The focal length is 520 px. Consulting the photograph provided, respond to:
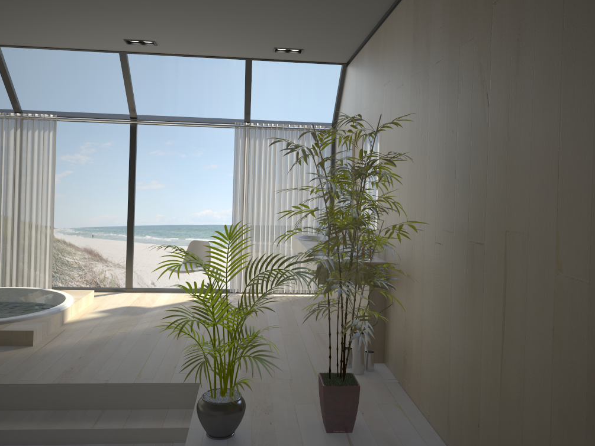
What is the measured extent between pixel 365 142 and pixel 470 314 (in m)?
2.63

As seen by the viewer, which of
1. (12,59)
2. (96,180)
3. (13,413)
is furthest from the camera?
(96,180)

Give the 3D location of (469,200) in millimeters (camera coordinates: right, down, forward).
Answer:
(839, -112, 2549)

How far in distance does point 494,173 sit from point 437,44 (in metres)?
1.08

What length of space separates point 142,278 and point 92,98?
5.68m

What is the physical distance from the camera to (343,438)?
286cm

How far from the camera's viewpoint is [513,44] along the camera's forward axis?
6.97 ft

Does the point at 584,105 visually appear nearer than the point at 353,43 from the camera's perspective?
Yes

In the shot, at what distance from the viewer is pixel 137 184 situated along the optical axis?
16.1 m

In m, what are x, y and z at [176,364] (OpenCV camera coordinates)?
(-0.89, 1.04, 3.93)

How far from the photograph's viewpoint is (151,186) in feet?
53.3

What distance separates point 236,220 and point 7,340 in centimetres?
282

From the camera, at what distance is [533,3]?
1973mm

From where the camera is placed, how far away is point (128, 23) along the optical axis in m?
4.59

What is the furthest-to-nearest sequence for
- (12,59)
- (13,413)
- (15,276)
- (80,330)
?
(12,59) → (15,276) → (80,330) → (13,413)

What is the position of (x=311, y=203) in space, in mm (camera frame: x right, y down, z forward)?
(168, -240, 6481)

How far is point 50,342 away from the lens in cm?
434

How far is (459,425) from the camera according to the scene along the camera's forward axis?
2.66 m

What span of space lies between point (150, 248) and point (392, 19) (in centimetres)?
1370

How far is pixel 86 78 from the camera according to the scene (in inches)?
601

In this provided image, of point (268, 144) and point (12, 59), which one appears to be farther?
point (12, 59)

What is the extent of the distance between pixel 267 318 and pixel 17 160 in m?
3.51

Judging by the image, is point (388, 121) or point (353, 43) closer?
point (388, 121)
